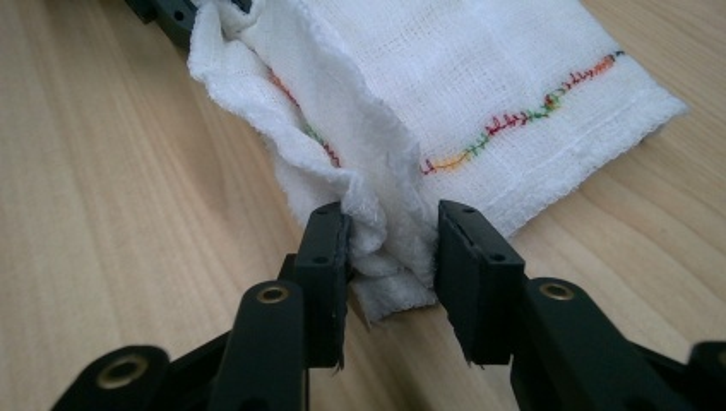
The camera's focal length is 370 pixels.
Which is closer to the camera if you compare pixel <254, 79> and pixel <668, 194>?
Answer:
Pixel <254, 79>
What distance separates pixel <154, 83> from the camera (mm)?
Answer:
Roughly 150 mm
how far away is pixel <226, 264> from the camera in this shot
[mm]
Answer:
Roughly 114 mm
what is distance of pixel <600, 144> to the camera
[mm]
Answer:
Roughly 107 mm
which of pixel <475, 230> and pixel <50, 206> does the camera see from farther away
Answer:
Pixel <50, 206>
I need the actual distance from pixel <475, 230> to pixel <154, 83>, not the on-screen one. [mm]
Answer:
Roughly 140 mm
